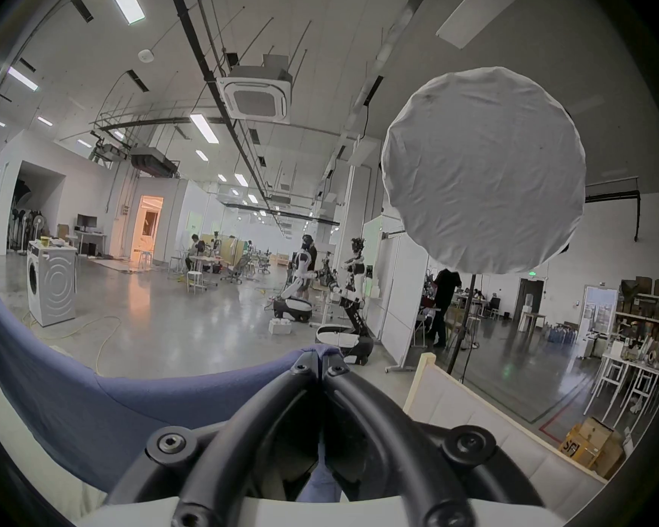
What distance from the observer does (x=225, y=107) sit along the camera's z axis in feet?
9.94

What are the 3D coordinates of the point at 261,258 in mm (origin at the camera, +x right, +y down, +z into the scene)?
(-2103, -159, 6459)

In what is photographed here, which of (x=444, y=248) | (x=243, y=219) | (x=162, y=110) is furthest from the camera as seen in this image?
(x=243, y=219)

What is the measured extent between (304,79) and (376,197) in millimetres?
3747

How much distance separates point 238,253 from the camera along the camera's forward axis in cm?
618.5

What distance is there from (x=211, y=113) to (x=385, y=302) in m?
5.16

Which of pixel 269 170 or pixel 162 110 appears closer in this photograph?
pixel 162 110

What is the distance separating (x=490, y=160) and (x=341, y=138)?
4893 millimetres

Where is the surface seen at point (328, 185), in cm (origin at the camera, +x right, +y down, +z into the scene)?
(-2.6, -264.9, 694.7)

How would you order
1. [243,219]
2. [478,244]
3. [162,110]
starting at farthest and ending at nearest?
[243,219] > [162,110] > [478,244]

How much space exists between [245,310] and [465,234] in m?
3.86

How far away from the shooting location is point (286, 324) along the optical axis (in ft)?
10.11

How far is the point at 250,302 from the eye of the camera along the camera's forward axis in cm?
438.4

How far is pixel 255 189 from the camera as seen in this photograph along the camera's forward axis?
6.95 m

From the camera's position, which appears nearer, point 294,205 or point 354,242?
point 354,242

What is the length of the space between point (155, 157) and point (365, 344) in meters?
7.01

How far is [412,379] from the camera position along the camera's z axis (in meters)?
2.17

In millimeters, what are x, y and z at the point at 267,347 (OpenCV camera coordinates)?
(-773, 1070, 2506)

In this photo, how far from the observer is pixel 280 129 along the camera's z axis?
5.55 metres

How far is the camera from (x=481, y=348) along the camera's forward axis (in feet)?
12.18

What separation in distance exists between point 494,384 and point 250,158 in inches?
324.55

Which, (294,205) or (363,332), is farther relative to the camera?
(294,205)

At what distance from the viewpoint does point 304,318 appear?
375.0 centimetres
